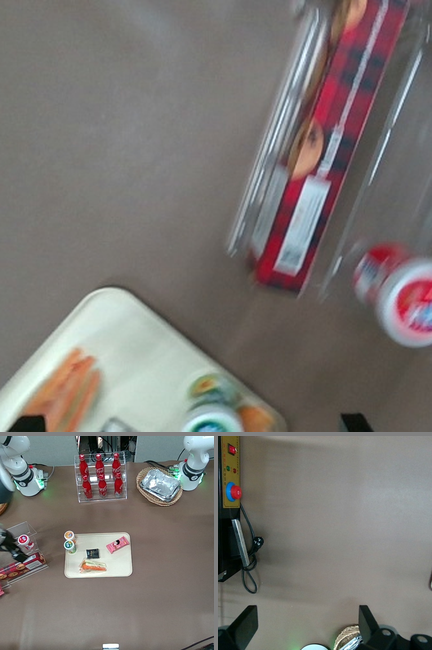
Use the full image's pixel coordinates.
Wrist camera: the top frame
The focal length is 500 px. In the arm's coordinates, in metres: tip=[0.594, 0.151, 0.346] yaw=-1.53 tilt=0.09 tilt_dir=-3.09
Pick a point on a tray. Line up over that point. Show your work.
Tray: at (148, 356)
Spot straight below the gripper: (219, 226)
Gap right in the image: about -0.078 m
Gap up in the image: about -0.136 m
Image right, in the arm's axes = (cos(yaw), sin(yaw)) = (cos(-1.53), sin(-1.53)) = (0.041, -0.999)
Image up, in the arm's axes = (-sin(yaw), cos(yaw)) = (0.999, 0.041)
Move = gap right * image right + gap up * image up = -0.078 * (0.041, -0.999) + (-0.136) * (0.999, 0.041) = (-0.139, 0.072) m
Target = tip + move = (0.594, 0.151) + (-0.139, 0.072) = (0.455, 0.223) m
Distance to move = sqrt((-0.139)^2 + 0.072^2) = 0.157 m
Already lined up (within 0.02 m)? 0.157 >= 0.02, so no
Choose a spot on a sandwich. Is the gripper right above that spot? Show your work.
Sandwich: at (65, 397)
Spot straight below the gripper: (219, 226)
Gap right in the image: about -0.166 m
Gap up in the image: about -0.173 m
Image right, in the arm's axes = (cos(yaw), sin(yaw)) = (cos(-1.53), sin(-1.53)) = (0.041, -0.999)
Image up, in the arm's axes = (-sin(yaw), cos(yaw)) = (0.999, 0.041)
Move = gap right * image right + gap up * image up = -0.166 * (0.041, -0.999) + (-0.173) * (0.999, 0.041) = (-0.180, 0.159) m
Target = tip + move = (0.594, 0.151) + (-0.180, 0.159) = (0.414, 0.310) m
Distance to move = sqrt((-0.180)^2 + 0.159^2) = 0.240 m
Lined up (within 0.02 m)? 0.240 >= 0.02, so no
